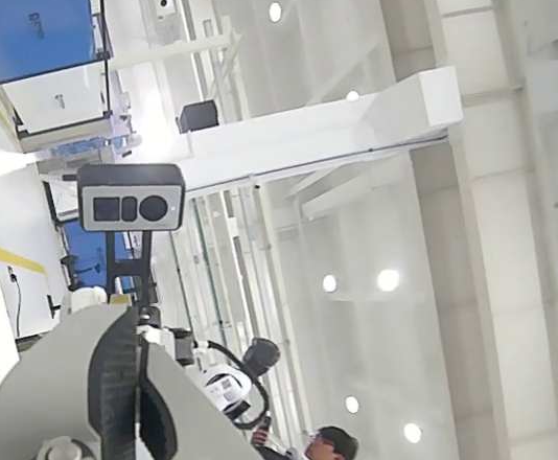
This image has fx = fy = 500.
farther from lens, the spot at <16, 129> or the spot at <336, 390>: spot at <336, 390>
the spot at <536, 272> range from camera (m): 3.98
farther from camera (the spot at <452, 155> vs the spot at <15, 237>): spot at <452, 155>
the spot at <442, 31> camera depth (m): 4.06
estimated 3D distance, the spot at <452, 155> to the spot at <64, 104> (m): 3.20
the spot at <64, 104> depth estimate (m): 4.53
